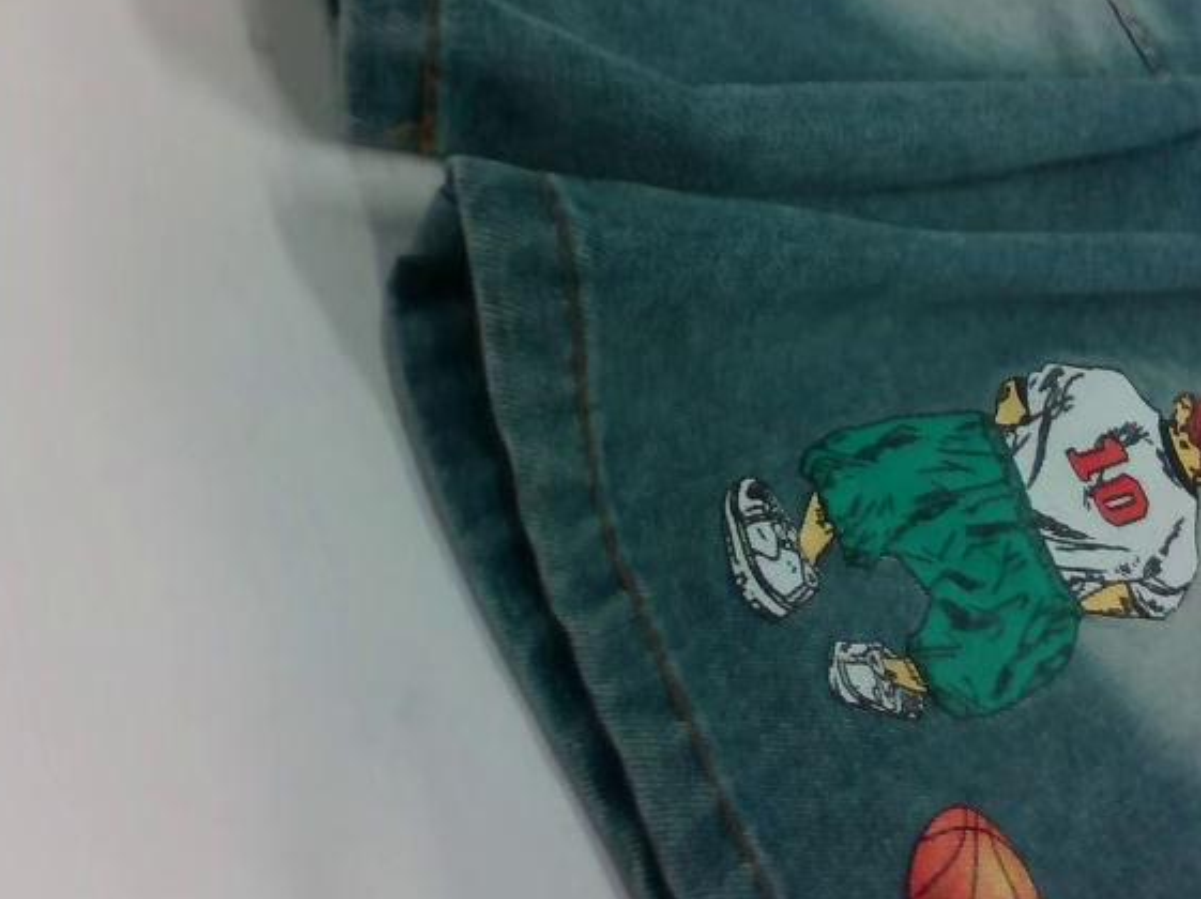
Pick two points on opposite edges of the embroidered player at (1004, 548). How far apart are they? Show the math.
Real span ≈ 5.4 cm
Opposite edges: (936, 416), (1065, 664)
Apparent span = √((1065 − 936)² + (664 − 416)²) = 280 px
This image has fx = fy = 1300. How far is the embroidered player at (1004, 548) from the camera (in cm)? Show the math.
Distance = focal length × real span ÷ apparent span = 1300 × 5.4 ÷ 280 = 25.1 cm
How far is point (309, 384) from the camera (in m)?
0.190
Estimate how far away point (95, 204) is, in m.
0.183
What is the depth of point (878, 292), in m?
0.246
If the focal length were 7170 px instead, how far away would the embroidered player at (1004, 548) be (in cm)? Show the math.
Distance = focal length × real span ÷ apparent span = 7170 × 5.4 ÷ 280 = 138.3 cm
